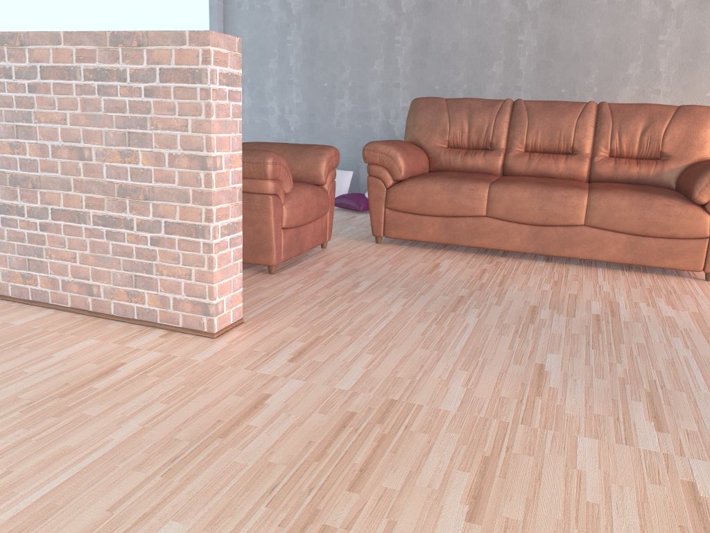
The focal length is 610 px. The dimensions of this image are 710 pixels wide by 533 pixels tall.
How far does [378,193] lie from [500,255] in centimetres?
86

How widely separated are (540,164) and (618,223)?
82 centimetres

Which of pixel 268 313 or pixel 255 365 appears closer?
pixel 255 365

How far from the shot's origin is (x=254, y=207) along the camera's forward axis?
119 inches

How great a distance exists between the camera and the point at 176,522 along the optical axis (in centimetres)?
124

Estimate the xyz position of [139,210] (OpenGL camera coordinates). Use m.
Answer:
(-0.78, 0.20, -2.24)

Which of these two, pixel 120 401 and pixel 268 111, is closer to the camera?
pixel 120 401

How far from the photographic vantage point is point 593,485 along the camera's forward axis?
1427 millimetres

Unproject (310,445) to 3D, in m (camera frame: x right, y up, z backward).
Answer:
(-0.11, -0.45, -1.55)

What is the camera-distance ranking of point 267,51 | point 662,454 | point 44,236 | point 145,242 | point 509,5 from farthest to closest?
point 267,51
point 509,5
point 44,236
point 145,242
point 662,454

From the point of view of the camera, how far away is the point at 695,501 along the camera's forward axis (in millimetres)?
1383

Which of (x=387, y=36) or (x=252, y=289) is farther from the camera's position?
(x=387, y=36)

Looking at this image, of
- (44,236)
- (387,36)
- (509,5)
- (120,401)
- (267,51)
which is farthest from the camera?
(267,51)

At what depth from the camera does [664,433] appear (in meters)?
1.68

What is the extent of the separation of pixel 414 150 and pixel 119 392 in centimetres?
289

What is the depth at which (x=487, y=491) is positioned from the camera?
4.56 ft

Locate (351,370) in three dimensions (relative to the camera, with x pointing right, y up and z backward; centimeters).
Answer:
(-1, -34, -201)

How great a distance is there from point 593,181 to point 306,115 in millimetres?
2838

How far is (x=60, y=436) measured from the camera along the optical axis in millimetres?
1538

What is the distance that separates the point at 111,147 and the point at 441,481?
5.35 feet

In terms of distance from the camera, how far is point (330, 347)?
2.20m

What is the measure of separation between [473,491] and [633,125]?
3331 millimetres

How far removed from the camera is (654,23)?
4.69 m
